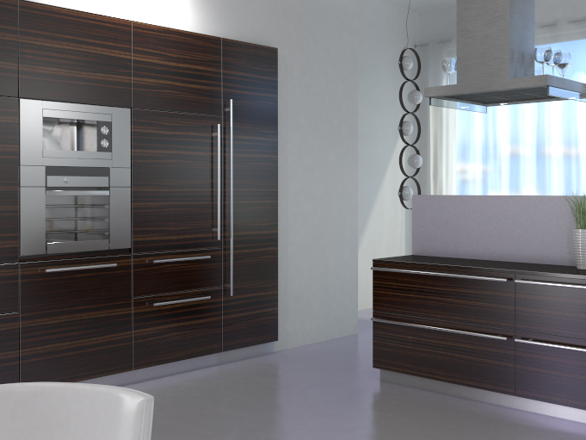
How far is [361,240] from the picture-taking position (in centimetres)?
851

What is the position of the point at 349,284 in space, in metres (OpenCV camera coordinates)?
(0.52, 0.59, 7.04)

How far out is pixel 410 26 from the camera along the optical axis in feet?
29.7

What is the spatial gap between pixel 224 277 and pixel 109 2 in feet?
7.09

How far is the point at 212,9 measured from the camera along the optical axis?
5790 millimetres

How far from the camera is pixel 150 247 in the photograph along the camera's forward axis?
17.7 ft

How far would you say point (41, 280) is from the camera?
4.82 m

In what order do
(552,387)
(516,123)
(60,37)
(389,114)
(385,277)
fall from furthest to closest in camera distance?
(389,114) > (516,123) > (385,277) > (60,37) > (552,387)

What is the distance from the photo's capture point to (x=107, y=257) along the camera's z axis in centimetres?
514

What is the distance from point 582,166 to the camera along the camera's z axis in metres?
7.76

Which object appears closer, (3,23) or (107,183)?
(3,23)

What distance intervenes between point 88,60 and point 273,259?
2.19 m

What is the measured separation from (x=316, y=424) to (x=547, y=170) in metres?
4.75

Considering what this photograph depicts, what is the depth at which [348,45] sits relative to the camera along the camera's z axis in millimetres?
6933

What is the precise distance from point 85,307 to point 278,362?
1628 millimetres

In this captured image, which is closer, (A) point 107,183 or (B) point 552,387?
(B) point 552,387

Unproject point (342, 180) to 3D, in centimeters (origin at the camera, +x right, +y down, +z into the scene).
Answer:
(46, -36, 693)

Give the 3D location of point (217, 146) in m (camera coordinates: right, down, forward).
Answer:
(-0.57, -0.56, 5.79)

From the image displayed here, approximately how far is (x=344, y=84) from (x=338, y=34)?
0.45m

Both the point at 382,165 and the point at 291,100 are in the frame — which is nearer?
the point at 291,100

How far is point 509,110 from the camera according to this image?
27.1 ft

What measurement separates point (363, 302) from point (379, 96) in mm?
2355

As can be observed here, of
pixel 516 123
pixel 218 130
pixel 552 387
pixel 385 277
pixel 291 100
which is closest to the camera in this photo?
pixel 552 387
